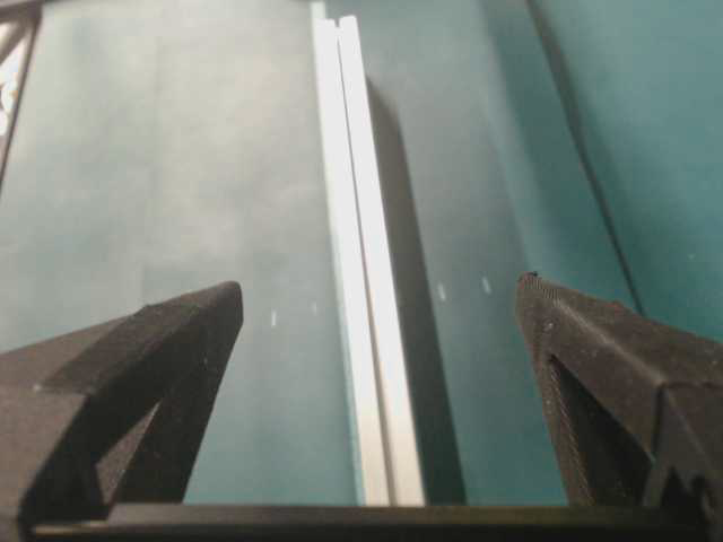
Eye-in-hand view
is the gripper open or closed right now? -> It's open, with a wide gap between the fingers.
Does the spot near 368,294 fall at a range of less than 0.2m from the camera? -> No
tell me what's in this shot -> A long, narrow white piece with a dark line down its length lies on a teal surface, between two dark gripper fingers.
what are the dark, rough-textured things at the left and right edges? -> They look like the two fingers of the gripper.
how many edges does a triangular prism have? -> Nine edges
